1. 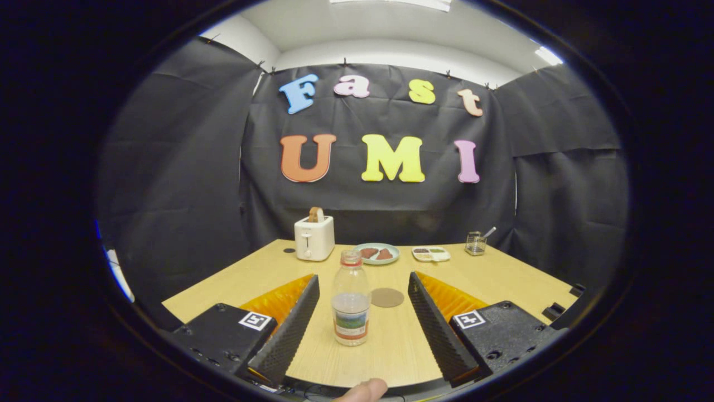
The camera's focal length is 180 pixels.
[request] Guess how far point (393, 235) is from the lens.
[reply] 945 mm from the camera.
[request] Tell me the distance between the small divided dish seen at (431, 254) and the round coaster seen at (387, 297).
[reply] Around 367 mm, point to point.
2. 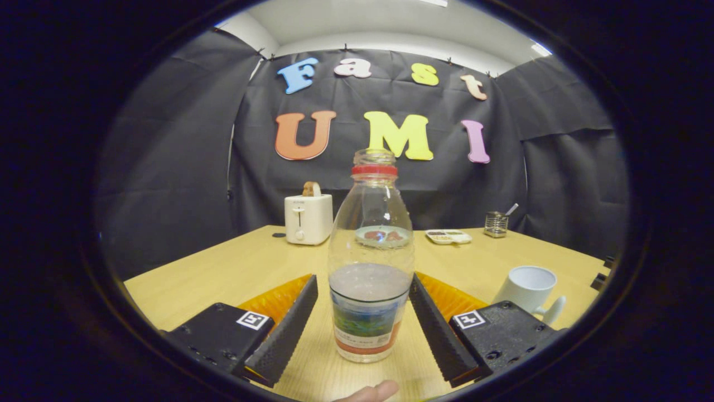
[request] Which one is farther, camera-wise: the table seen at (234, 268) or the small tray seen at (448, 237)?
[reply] The small tray, I'd say.
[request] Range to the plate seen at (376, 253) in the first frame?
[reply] 715 mm, roughly.
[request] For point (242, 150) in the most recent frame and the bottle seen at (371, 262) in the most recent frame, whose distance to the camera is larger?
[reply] Farther: point (242, 150) in the most recent frame
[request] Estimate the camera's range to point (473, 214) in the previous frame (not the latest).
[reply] Somewhere near 965 mm.
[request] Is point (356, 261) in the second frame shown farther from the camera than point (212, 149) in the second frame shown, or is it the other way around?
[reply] Point (212, 149) in the second frame shown is farther.
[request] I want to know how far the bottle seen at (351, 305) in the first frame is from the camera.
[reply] Around 224 mm.
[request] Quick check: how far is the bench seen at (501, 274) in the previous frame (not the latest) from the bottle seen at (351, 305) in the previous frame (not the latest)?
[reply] approx 579 mm
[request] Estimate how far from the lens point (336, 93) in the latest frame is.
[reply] Around 815 mm.
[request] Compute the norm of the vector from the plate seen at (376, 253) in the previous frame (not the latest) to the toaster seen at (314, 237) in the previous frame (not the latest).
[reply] roughly 256 mm
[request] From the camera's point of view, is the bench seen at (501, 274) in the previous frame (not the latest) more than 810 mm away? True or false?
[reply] False.
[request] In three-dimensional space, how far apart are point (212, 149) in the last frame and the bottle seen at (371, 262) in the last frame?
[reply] My estimate is 993 mm.
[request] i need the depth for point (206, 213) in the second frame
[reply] Maybe 635 mm.
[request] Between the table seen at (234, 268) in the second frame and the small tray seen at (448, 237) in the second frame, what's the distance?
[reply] Close to 640 mm.
